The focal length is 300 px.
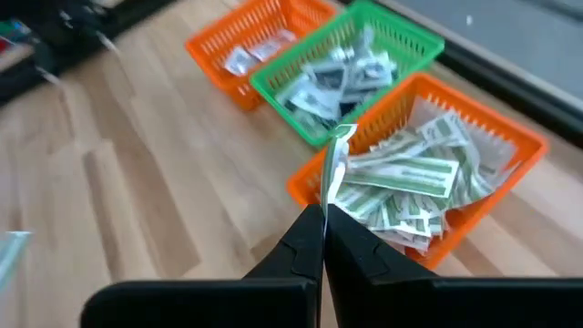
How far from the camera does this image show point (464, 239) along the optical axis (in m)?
0.23

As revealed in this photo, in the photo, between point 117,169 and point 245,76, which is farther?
point 117,169

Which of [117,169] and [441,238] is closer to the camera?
[441,238]

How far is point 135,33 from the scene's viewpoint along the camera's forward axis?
500 millimetres

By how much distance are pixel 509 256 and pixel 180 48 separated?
477 mm

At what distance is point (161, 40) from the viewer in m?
0.47

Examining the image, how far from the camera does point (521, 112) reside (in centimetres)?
26.6

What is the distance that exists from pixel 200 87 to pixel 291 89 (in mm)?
161

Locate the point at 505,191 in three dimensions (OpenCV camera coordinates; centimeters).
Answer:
(13.5, 1.8, 18.9)

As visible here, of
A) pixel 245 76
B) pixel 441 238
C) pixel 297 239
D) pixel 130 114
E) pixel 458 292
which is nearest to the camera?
pixel 458 292

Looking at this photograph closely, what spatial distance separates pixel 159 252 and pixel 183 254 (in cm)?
2.7

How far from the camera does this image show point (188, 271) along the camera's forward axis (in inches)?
10.73

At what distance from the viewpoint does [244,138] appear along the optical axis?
33.4 cm

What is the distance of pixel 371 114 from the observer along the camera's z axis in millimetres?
241

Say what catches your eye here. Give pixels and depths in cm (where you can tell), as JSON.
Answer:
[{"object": "orange basket", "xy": [524, 150], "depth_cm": 20.7}, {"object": "green-and-white strip", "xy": [336, 169]}]

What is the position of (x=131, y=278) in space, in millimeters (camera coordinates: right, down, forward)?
(-161, 111, 282)

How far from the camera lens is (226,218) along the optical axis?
290 mm

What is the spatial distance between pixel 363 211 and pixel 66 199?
1.169ft
